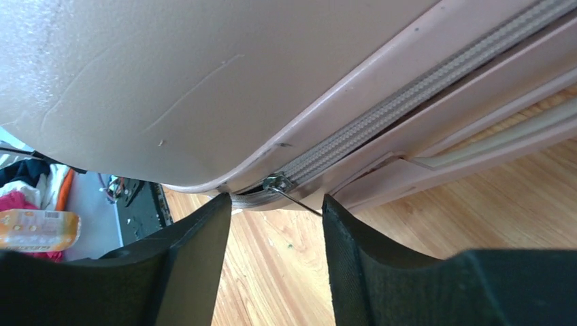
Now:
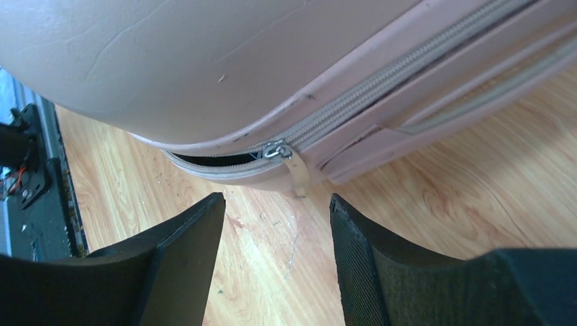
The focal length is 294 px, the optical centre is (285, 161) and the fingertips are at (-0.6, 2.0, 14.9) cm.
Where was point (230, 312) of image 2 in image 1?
[301, 263]
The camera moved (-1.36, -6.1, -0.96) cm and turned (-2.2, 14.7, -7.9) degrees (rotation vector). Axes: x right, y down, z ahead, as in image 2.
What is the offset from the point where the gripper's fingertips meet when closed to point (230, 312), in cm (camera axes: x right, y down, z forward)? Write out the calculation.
In image 1: (301, 263)
Lens distortion: small
Without the rotation = (301, 263) rotated by (2.2, -14.7, 7.9) degrees = (211, 249)
Disparity in y = 249 − 312 = -63 px
Pixels from centre = 249 − 161 = 88 px
Depth = (focal length × move down − pixels from centre × move ahead) / disparity = (294 × (-6.1) − 88 × (-0.96)) / (-63) = (-1793.4 − (-84.48)) / (-63) = -1708.92 / (-63) = 27.1 cm
Right of the camera ≈ -5.2 cm
Down from the camera ≈ 14.0 cm
Offset = (right, down, depth) − fingertips = (-5.2, 14.0, 27.1) − (-0.6, 2.0, 14.9) = (-4.6, 12.0, 12.2) cm
Between the fingers? no
